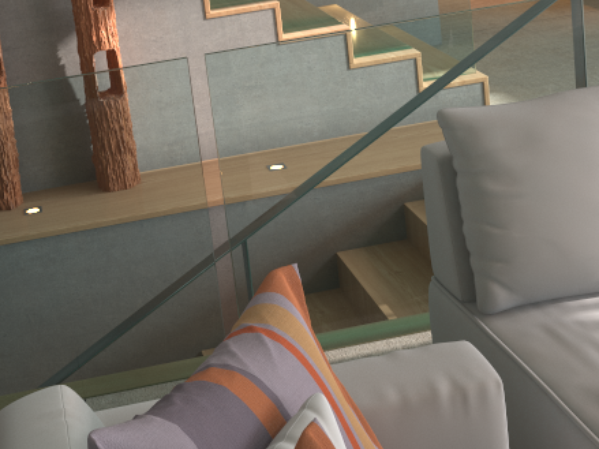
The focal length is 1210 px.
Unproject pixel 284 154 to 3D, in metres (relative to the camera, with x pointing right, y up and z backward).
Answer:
(-0.04, 0.20, -3.55)

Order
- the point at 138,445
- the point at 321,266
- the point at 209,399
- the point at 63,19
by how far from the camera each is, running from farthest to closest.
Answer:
the point at 63,19
the point at 321,266
the point at 209,399
the point at 138,445

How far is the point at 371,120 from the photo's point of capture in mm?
3581

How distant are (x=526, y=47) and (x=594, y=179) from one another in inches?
29.6

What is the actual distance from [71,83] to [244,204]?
0.63 metres

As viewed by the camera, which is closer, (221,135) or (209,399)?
(209,399)

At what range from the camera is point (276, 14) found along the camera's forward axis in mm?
5490

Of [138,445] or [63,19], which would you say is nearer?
[138,445]

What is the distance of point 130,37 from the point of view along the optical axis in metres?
5.36

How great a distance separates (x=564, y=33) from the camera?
3.64 meters

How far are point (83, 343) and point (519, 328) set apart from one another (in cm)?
131

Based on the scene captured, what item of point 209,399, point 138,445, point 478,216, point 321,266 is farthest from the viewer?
point 321,266

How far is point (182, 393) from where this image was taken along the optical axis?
1928mm

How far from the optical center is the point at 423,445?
7.82ft

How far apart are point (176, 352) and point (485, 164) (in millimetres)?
1205

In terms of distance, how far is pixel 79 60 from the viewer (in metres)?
5.22

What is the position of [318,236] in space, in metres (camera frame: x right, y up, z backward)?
(0.05, -0.03, -3.66)

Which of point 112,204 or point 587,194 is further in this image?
point 112,204

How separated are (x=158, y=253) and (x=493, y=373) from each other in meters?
1.39

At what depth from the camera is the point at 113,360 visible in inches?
143

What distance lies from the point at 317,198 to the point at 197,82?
6.69ft

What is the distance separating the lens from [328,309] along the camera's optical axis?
3.75 meters

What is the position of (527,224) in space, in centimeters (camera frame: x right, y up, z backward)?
(54, 1, -297)
